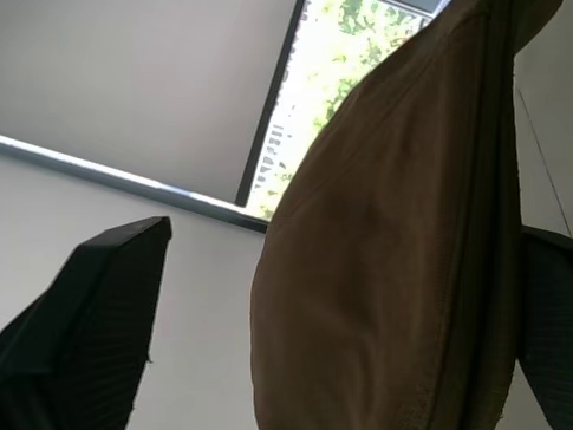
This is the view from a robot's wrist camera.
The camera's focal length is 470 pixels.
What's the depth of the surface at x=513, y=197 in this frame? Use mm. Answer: Depth: 83 mm.
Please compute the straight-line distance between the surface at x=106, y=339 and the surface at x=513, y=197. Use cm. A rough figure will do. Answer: I'd say 7 cm.
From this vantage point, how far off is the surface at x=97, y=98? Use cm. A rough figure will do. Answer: Its depth is about 106 cm.
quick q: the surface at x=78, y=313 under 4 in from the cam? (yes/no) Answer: yes
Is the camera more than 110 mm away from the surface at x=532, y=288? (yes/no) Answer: no
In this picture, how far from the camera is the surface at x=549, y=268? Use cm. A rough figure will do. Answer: The depth is 8 cm.
